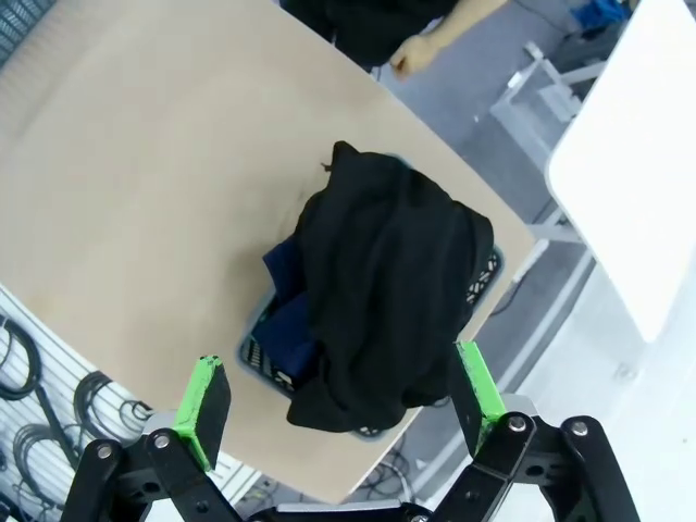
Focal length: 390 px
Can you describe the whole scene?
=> A plastic basket piled with dark cloth sits on a light wooden table, with two gripper fingers with green edges reaching in from the bottom. Part of a person's arm shows at the top, and a white surface is on the right. Black cables lie at the lower left.
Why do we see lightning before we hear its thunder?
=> Light travels much faster through air than sound does.
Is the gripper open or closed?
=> It is open.
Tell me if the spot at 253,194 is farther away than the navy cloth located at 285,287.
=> yes
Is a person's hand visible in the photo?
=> Yes, near the top.
